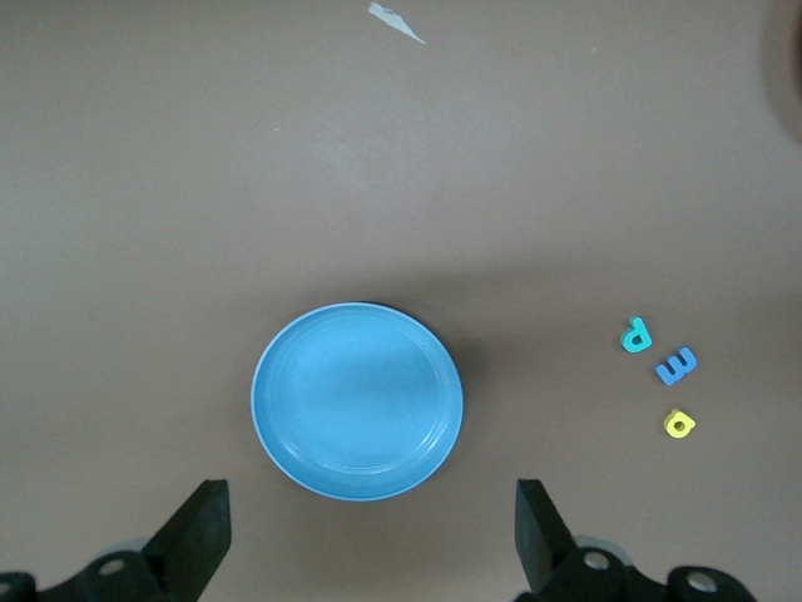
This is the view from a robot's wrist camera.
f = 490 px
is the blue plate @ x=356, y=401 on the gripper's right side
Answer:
No
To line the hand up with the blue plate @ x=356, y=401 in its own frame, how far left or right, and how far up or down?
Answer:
Left: 37 mm; down: 57 mm
